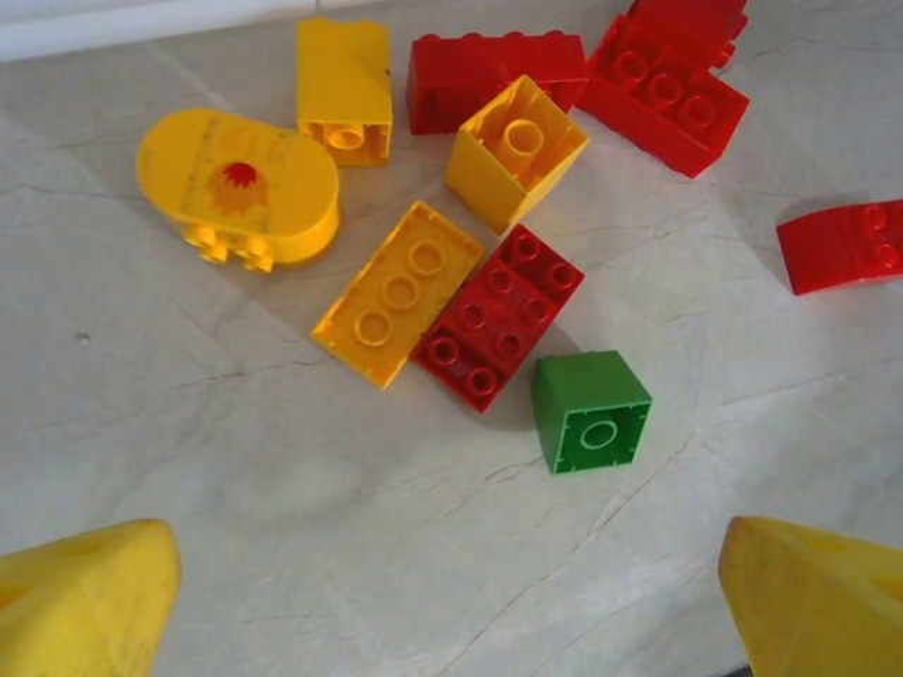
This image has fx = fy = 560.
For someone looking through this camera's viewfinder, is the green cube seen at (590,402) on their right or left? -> right
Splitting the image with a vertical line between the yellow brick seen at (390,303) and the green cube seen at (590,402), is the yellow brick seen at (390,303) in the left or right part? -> left
